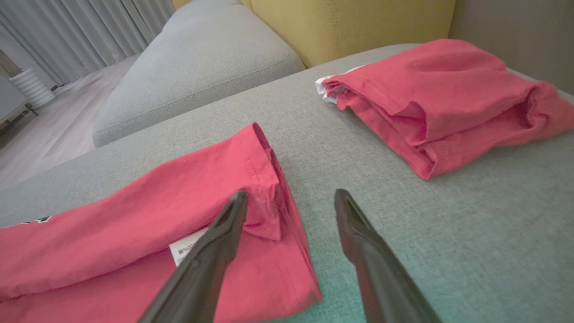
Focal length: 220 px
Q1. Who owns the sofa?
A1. The photo doesn't show who owns the sofa.

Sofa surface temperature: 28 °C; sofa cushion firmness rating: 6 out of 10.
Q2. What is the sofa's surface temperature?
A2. 28 °C

Q3. Give an estimate of the distance between the hem located at [262, 163] and point [223, 146]. Reply in plain English.
A3. My estimate is 4.6 cm.

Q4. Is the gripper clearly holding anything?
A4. No, its two fingers are apart and nothing is clearly gripped between them.

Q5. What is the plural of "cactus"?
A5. The plural of "cactus" is "cacti" or "cactuses".

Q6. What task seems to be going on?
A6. It looks like fabric items are being folded or handled on a sofa.

